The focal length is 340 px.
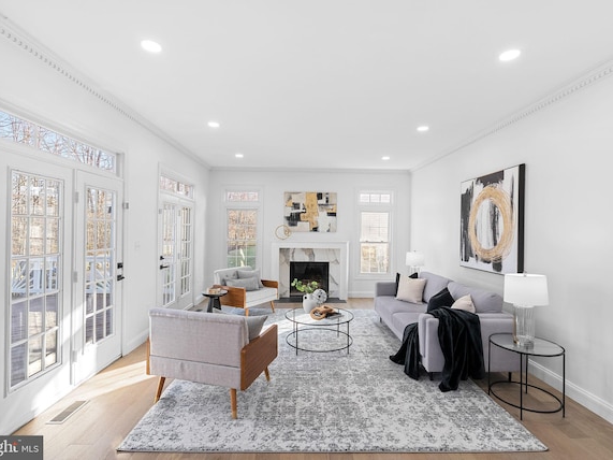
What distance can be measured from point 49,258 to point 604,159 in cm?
452

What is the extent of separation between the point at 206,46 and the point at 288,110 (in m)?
1.34

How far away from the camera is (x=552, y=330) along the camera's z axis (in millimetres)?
3143

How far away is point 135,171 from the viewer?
4030mm

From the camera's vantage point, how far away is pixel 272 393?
2.96 m

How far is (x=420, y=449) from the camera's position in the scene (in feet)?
7.31

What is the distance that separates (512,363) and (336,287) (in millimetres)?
4052

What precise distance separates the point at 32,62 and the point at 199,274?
4484 millimetres

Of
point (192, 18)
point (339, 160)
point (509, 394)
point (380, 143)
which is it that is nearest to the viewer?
point (192, 18)

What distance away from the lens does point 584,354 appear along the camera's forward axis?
2.80m

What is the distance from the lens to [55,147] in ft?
9.30

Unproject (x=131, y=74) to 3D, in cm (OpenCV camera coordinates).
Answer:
(-151, -134, 293)

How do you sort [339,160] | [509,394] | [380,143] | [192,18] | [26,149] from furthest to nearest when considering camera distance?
[339,160] > [380,143] > [509,394] > [26,149] > [192,18]

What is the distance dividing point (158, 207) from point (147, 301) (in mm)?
1238

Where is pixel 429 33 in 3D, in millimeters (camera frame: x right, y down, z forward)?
(819, -1300, 2220)

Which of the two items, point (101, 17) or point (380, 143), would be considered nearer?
point (101, 17)

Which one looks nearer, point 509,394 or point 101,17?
point 101,17

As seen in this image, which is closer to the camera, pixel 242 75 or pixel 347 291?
pixel 242 75

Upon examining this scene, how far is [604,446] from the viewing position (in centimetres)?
227

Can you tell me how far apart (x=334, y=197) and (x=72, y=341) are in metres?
5.07

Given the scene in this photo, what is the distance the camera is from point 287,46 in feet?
7.93

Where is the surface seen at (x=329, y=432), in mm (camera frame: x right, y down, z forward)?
(162, 1447, 2408)

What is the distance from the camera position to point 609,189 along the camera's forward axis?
260 cm
